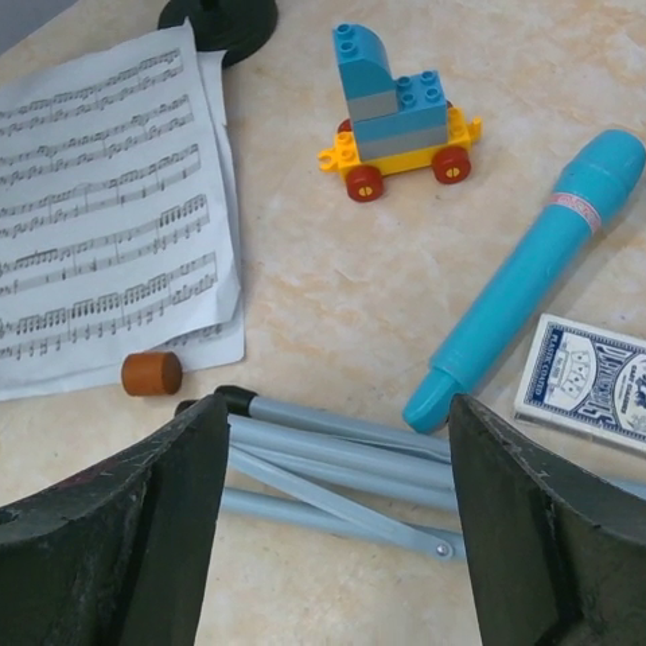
Question: Robot, how far are your fingertips from the card deck, in inches?
Answer: About 9.3 inches straight-line.

Question: How far does the arm still need to advance before the fingertips are even with the folded tripod legs near (350, 463), in inches?
Answer: Roughly 2.5 inches ahead of the tips.

